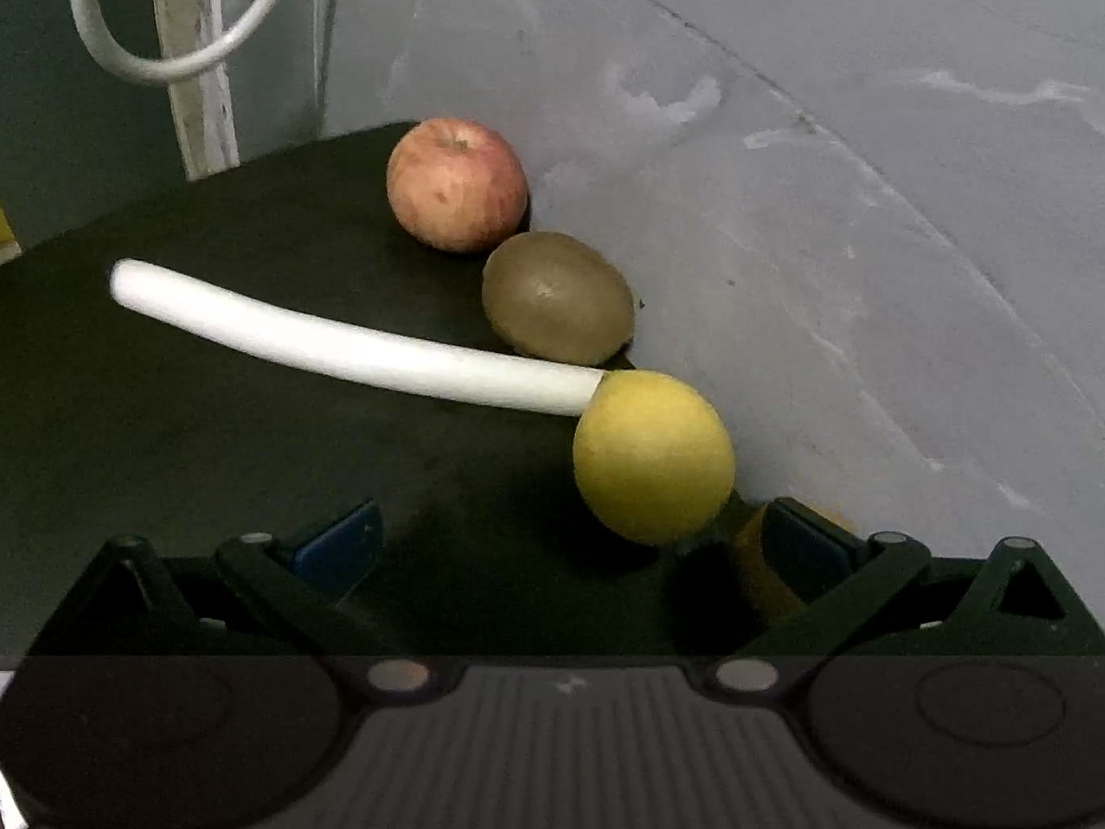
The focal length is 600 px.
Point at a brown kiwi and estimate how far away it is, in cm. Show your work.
Pixel: (558, 296)
Endpoints: (481, 287), (637, 308)
Apparent span = sqrt((637 - 481)^2 + (308 - 287)^2) = 157 px
Physical span: about 6.2 cm
Distance from the camera = focal length * physical span / apparent span = 600 * 6.2 / 157 = 23.7 cm
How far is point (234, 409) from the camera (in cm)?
20.6
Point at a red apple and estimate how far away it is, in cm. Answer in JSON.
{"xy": [454, 183], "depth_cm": 24.2}
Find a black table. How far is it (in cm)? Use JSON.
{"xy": [126, 428], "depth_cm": 18.7}
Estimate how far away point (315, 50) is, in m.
0.47
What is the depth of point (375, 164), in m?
0.30
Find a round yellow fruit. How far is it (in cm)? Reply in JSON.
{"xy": [651, 457], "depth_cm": 18.6}
